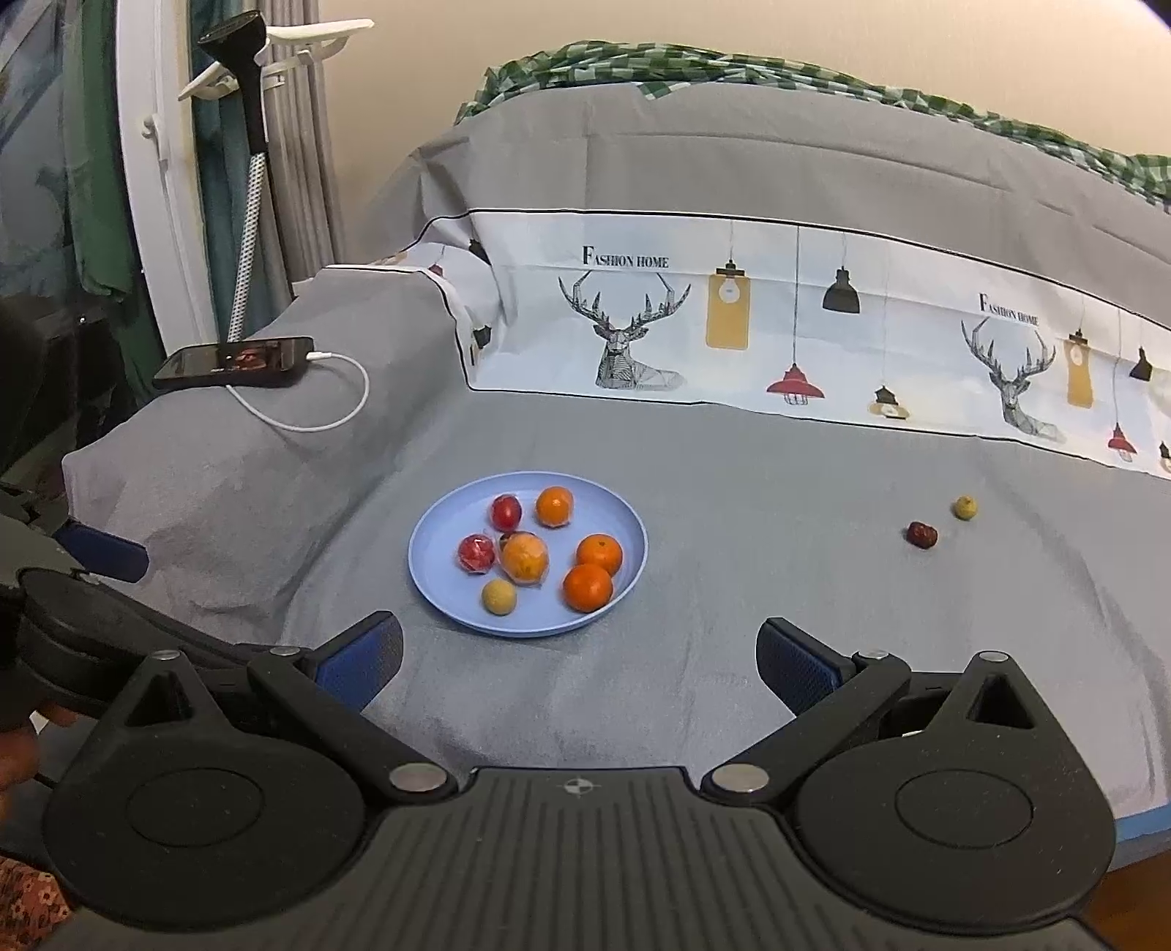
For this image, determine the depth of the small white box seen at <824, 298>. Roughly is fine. Small white box not found.
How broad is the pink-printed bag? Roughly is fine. Not visible.
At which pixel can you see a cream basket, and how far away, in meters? Not in the image.
How wide is the wrapped pale orange fruit, for grasping purposes? Roughly is fine. 0.04 metres.
Where in the image can you see the round light-blue plastic plate? <440, 579>
Locate a small yellowish round fruit with one point. <500, 597>
